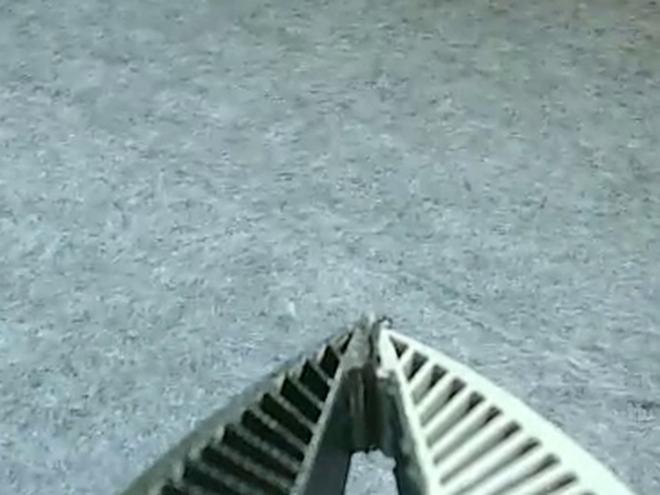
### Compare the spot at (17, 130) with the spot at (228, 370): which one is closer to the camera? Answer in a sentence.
From the camera's viewpoint, the closer of the spot at (17, 130) and the spot at (228, 370) is the spot at (228, 370).

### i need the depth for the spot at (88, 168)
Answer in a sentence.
The estimated depth of the spot at (88, 168) from the camera is 31.7 centimetres.

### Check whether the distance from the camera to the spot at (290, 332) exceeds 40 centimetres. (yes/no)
No.

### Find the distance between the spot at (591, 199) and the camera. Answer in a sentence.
Measured from the camera, the spot at (591, 199) is 28.6 centimetres away.

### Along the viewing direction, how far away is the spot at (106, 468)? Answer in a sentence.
Along the camera's viewing axis, the spot at (106, 468) is 23.6 centimetres out.

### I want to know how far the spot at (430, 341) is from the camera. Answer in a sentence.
Seen from the camera, the spot at (430, 341) lies at a depth of 25.3 centimetres.

